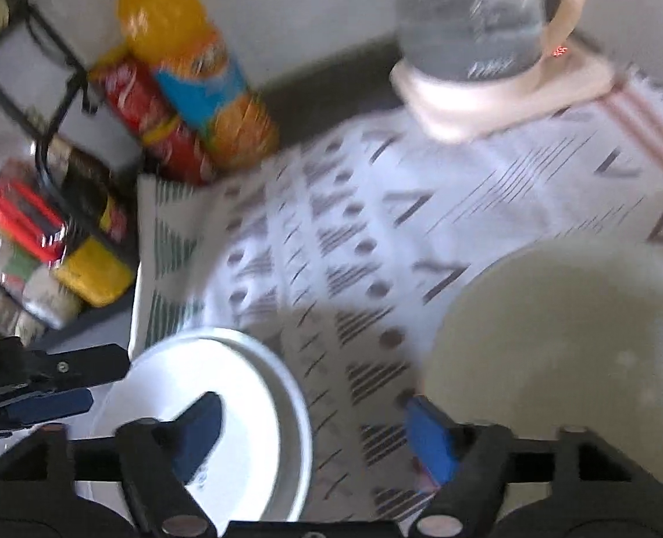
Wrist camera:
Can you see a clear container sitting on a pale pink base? Yes, a clear container is sitting on a pale pink base at the back of the counter.
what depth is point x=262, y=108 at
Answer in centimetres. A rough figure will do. 46
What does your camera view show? I see a counter covered by a patterned cloth, with white round dishware, a large pale round object, a clear jug on a pale base, and drinks and jars near the wall, with gripper parts in the foreground.
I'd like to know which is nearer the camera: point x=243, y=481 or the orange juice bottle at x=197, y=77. point x=243, y=481
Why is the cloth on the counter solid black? The cloth isn't solid black; it is a light color with dark and green printed patterns.
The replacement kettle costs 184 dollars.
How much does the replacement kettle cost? The replacement kettle costs 184 dollars.
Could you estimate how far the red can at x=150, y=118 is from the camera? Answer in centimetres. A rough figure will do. 43
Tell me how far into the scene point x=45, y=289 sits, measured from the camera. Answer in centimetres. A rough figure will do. 42
